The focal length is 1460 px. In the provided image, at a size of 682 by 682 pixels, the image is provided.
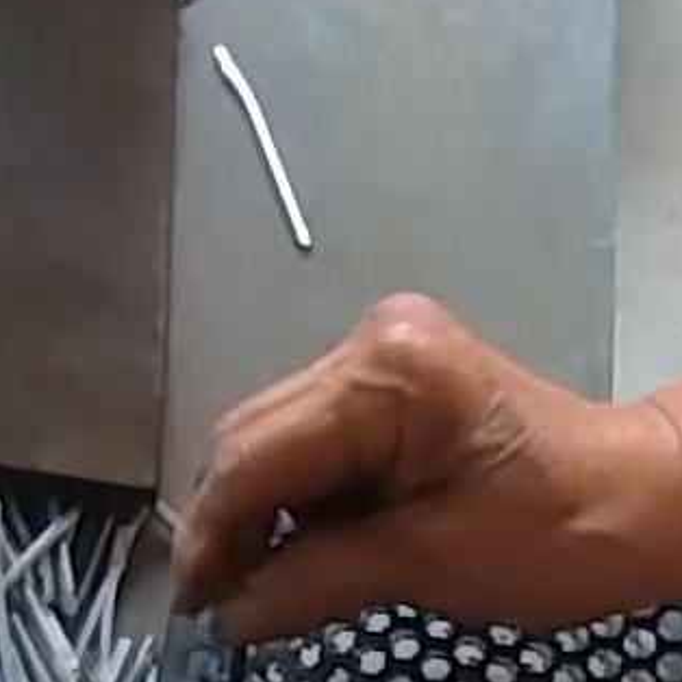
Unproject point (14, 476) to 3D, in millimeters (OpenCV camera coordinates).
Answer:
(-111, 46, 493)

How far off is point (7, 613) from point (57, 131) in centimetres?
20.5

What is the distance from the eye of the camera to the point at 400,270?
558 mm

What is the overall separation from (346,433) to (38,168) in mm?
291

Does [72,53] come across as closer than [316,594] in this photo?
No

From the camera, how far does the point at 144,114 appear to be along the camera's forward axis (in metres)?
0.600

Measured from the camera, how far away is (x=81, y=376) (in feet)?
1.695

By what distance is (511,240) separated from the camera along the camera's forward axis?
1.840 feet

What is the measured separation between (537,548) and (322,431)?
5.4cm

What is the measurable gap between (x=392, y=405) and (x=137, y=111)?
0.315m

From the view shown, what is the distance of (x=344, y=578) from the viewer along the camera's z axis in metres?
0.331

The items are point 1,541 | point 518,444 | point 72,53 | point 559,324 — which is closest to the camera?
point 518,444

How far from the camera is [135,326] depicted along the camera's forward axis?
0.538 metres

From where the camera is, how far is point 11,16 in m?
0.599

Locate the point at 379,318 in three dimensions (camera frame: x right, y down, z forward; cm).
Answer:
(0.9, -0.5, 34.0)

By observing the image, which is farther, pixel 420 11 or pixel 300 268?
pixel 420 11

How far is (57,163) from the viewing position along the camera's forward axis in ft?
1.890

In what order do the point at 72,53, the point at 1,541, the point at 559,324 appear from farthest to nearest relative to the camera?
the point at 72,53
the point at 559,324
the point at 1,541

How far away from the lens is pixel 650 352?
115.3 centimetres

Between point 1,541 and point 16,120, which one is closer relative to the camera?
point 1,541

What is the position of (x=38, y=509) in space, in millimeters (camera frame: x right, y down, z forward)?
(-105, 58, 504)

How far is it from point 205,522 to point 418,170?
27.6 centimetres

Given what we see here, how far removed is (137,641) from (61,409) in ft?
0.284
